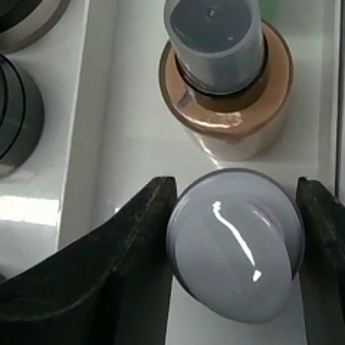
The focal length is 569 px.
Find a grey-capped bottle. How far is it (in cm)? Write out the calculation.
Pixel: (236, 258)
Edge pixels: (212, 309), (258, 173)
Span in the image = sqrt((258 - 212)**2 + (309 - 173)**2) = 144 px
Actual span ~ 2.9 cm
Depth = focal length * actual span / span in the image = 569 * 2.9 / 144 = 11.5 cm
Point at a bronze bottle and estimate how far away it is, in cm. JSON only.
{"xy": [227, 88], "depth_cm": 13.1}
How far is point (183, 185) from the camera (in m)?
0.199
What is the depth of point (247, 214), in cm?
11.1
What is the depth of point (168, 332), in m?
0.189
